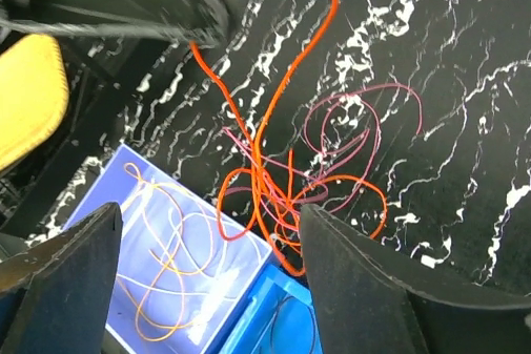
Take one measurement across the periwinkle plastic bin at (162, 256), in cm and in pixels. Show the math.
Real size ≈ 17.7 cm
Endpoints: (110, 332), (201, 200)
Size in the image = √((201 - 110)² + (332 - 200)²) = 160 px
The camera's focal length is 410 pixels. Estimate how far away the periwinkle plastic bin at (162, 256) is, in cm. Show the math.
Distance from the camera = focal length × real size / size in the image = 410 × 17.7 / 160 = 45.4 cm
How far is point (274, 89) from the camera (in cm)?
53.5
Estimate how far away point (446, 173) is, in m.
0.429
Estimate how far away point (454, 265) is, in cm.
39.8
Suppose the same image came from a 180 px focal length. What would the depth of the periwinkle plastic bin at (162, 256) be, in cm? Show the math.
Distance from the camera = focal length × real size / size in the image = 180 × 17.7 / 160 = 19.9 cm
